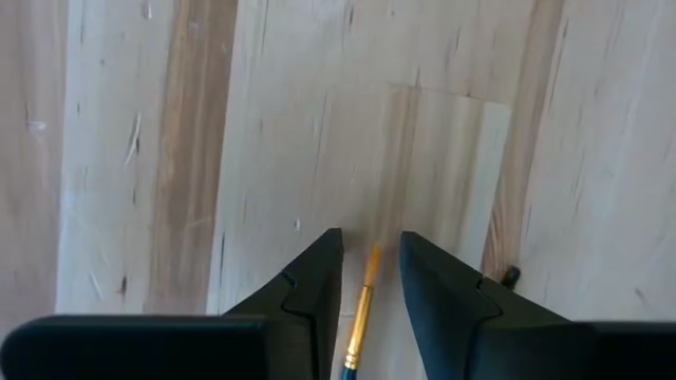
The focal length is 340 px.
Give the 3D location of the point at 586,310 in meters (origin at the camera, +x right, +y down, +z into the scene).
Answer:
(0.090, 0.043, 0.123)

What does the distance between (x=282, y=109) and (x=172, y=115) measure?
0.103 ft

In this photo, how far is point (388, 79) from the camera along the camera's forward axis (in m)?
0.10

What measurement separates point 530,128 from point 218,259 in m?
0.11

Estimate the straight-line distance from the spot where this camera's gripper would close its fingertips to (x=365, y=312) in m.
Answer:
0.02

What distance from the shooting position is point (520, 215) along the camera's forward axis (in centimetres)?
11.4

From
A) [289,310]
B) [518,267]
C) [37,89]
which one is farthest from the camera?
[518,267]

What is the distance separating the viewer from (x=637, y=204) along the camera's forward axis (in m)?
0.12

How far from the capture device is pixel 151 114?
9.7cm

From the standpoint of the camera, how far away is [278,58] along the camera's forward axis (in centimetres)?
9.8

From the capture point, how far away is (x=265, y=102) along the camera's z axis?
0.10m

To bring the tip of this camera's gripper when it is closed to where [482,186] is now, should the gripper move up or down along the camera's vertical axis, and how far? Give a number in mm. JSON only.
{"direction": "up", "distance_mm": 21}

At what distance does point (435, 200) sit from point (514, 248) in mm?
34

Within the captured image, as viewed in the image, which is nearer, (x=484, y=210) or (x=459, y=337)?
(x=459, y=337)

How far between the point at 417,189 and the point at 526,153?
0.04m

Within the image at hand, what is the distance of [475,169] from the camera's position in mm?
110

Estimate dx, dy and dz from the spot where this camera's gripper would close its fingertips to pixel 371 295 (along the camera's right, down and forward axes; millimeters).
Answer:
(0, 14, 2)

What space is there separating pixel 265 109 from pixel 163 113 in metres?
0.03

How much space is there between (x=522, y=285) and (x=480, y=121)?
5.9 centimetres

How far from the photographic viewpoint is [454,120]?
0.351 ft

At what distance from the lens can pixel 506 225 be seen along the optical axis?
0.375 ft

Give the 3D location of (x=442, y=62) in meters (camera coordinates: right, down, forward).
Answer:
(0.031, -0.040, 0.104)

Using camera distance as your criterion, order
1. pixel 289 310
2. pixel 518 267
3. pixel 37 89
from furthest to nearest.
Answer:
1. pixel 518 267
2. pixel 37 89
3. pixel 289 310

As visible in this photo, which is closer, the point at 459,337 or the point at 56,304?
the point at 459,337

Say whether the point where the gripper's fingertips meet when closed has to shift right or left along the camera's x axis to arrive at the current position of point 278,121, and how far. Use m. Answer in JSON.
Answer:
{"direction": "left", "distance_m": 0.028}

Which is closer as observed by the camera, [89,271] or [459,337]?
[459,337]

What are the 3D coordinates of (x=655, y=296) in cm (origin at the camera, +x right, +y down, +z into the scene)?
(11.7, 3.8, 12.5)
